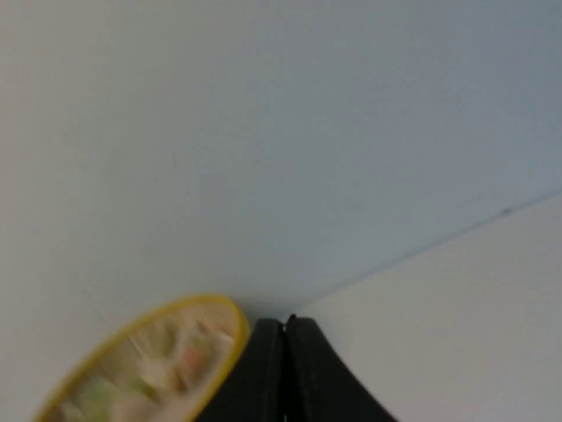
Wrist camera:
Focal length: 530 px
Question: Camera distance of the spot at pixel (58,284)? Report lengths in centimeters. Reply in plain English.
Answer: The spot at pixel (58,284) sits 62.8 cm from the camera.

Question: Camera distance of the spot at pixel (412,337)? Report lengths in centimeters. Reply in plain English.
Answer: The spot at pixel (412,337) sits 47.6 cm from the camera.

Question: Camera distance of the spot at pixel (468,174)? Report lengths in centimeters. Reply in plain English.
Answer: The spot at pixel (468,174) sits 57.9 cm from the camera.

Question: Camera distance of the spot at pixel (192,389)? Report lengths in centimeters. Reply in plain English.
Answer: The spot at pixel (192,389) sits 53.0 cm from the camera.

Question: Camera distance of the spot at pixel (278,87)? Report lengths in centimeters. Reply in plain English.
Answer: The spot at pixel (278,87) sits 54.9 cm from the camera.

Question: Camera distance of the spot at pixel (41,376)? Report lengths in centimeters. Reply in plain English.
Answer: The spot at pixel (41,376) sits 67.1 cm from the camera.

